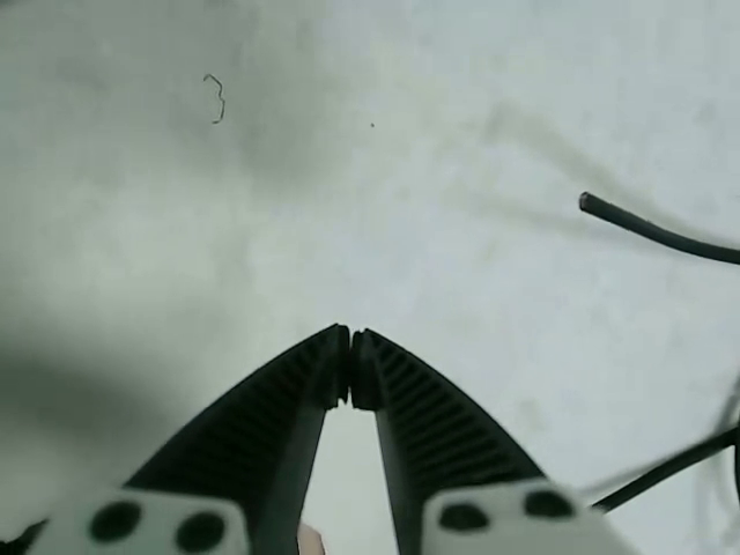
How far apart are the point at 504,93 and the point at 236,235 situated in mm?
97

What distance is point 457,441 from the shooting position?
0.300ft

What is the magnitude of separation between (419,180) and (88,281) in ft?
0.381

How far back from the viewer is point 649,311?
7.34 inches

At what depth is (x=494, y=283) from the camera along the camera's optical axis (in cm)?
18.2

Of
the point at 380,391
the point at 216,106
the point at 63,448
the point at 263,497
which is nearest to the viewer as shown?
the point at 263,497

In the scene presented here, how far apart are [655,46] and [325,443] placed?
6.91 inches

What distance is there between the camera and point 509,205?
0.174 meters

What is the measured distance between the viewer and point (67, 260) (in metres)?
0.176

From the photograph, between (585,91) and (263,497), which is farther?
(585,91)

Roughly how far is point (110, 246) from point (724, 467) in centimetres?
24.7

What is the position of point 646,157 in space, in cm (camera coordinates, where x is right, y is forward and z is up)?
(9.2, 17.1, 3.6)

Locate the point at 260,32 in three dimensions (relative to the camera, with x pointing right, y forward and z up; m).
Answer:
(-0.030, 0.157, 0.070)

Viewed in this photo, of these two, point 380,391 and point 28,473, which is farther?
point 28,473

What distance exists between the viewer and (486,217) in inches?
6.88

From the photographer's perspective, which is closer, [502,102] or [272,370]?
[272,370]

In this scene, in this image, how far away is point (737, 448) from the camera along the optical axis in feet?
0.663

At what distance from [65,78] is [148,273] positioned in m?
0.064

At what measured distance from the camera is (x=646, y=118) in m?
0.168

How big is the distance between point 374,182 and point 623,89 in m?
0.083

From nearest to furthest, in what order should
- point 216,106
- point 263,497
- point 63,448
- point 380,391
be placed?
1. point 263,497
2. point 380,391
3. point 216,106
4. point 63,448

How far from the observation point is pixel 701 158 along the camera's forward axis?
0.563ft

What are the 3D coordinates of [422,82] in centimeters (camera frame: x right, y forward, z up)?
(1.8, 16.2, 5.8)
